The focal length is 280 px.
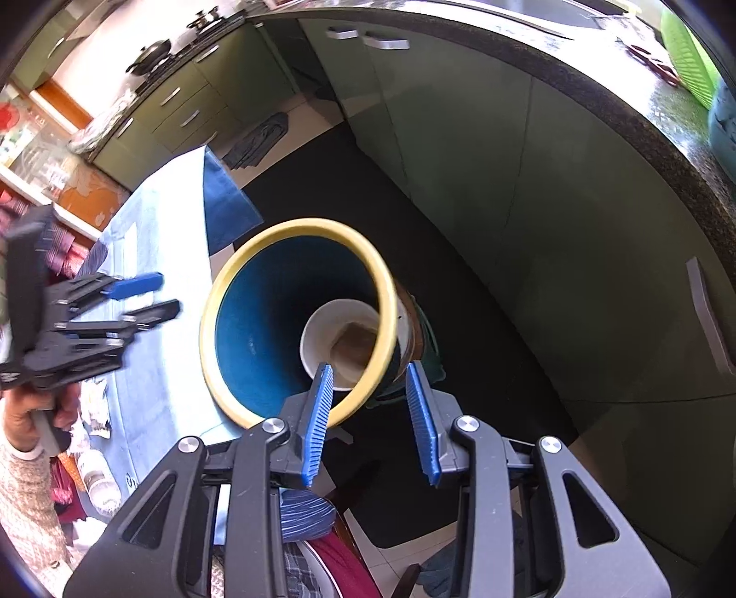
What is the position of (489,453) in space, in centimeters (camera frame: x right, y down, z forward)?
(3.2, 3.9, 6.1)

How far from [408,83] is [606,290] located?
48.1 cm

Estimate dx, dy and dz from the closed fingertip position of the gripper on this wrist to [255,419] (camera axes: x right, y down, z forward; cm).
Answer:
(-11.3, 7.9, 12.4)

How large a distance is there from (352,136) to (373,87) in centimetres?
71.9

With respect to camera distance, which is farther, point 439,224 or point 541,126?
point 439,224

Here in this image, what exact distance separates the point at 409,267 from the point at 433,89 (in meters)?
0.61

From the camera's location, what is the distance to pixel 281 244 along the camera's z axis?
32.2 centimetres

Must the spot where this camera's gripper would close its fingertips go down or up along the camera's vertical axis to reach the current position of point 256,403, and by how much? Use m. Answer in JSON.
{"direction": "down", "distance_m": 0.074}

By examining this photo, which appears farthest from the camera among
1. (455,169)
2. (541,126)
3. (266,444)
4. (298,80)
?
(298,80)

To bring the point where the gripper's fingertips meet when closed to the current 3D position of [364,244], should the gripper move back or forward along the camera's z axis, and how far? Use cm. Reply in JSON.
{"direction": "forward", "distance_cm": 15.0}

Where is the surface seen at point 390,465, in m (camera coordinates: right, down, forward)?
(0.074, 0.499, 0.778)

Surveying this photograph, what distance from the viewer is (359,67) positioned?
51.4cm

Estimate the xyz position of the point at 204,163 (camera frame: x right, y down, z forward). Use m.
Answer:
(-0.309, -0.270, 0.430)

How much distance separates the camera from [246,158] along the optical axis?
1.47 m

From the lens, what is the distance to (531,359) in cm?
73.3

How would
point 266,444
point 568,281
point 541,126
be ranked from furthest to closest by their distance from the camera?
point 568,281 > point 541,126 > point 266,444

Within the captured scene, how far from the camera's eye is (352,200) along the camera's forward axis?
1074 mm

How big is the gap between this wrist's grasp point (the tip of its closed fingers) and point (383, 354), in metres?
0.11

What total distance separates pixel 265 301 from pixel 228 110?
65.15 inches

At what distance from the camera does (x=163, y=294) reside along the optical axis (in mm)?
285

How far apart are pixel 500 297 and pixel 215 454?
0.78 metres

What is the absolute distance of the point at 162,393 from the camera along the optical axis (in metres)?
0.25

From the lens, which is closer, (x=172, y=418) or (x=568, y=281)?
(x=172, y=418)

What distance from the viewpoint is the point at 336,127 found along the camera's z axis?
1257mm

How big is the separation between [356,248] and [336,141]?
3.951 ft

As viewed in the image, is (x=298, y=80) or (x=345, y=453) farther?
(x=298, y=80)

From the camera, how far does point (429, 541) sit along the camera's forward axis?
0.68 m
